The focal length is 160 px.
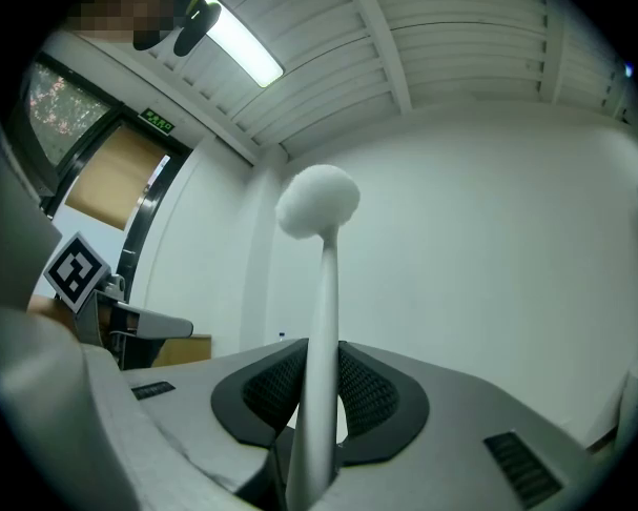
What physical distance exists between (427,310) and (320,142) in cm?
207.2

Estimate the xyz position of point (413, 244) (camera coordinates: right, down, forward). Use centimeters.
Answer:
(52.0, -6.2, 79.2)

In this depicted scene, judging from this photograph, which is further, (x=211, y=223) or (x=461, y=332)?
(x=211, y=223)

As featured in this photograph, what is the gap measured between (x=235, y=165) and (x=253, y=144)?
397mm

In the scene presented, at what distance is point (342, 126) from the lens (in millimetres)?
1533

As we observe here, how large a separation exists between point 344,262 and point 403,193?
1.943ft

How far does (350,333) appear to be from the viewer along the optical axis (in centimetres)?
81.0

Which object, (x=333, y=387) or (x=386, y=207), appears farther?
(x=386, y=207)

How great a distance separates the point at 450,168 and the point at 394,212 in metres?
0.524

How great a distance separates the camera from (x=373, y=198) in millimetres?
1022

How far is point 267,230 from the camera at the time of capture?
136.7cm

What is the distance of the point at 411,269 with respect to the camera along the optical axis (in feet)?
2.486

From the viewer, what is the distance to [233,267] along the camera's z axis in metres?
1.227

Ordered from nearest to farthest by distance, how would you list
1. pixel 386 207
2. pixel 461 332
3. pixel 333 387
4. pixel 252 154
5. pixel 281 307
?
pixel 333 387 → pixel 461 332 → pixel 386 207 → pixel 281 307 → pixel 252 154

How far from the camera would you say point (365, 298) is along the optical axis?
2.753ft

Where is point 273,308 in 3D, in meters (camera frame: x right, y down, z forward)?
(-0.341, 0.398, 1.138)

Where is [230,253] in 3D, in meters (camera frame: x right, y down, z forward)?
(-0.790, -0.015, 1.325)

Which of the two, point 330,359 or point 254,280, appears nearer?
point 330,359

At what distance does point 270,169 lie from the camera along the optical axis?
1570mm

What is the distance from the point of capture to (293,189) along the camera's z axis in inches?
6.06

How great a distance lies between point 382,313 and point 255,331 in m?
0.873

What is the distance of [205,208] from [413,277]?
5.719 ft

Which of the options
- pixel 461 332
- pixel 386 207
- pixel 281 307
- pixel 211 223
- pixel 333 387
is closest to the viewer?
pixel 333 387
